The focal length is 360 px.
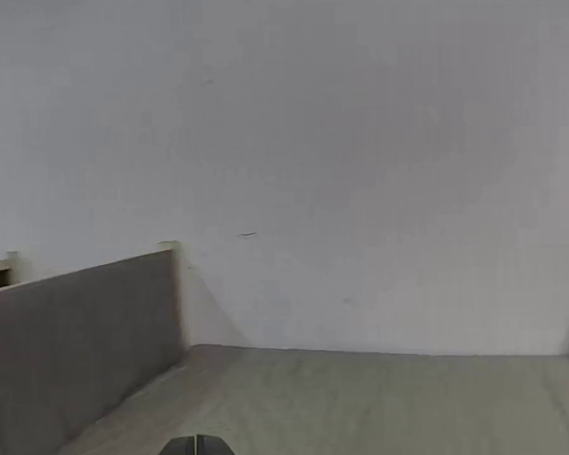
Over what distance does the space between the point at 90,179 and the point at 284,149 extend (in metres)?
0.76

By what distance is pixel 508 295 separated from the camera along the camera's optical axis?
1.06 m

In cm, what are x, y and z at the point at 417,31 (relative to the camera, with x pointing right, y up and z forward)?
(46.0, 64.3, 106.4)

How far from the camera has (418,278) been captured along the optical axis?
3.659 feet

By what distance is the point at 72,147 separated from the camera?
1.28 m

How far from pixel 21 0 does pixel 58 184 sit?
1064 millimetres

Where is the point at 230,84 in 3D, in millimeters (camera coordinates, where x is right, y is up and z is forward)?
(-160, 490, 1176)

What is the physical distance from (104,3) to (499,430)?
6.252 ft

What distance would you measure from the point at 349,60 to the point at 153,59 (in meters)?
0.69

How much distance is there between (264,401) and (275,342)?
0.39 meters

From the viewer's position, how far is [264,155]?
1176 millimetres

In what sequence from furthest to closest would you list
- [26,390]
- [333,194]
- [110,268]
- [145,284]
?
[333,194] → [145,284] → [110,268] → [26,390]

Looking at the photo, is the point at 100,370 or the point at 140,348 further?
the point at 140,348

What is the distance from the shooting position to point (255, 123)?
1.17 metres

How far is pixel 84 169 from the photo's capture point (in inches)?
50.41

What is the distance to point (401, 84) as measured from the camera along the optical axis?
109.1cm

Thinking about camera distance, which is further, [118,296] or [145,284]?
[145,284]

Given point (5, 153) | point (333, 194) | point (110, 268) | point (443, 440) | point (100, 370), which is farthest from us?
point (5, 153)

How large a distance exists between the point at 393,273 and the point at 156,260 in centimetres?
74.4

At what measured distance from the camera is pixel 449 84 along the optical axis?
3.493ft

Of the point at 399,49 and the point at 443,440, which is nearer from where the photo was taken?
the point at 443,440

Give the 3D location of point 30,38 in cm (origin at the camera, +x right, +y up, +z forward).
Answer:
(-110.6, 97.0, 129.1)

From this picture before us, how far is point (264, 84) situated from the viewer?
115.9cm
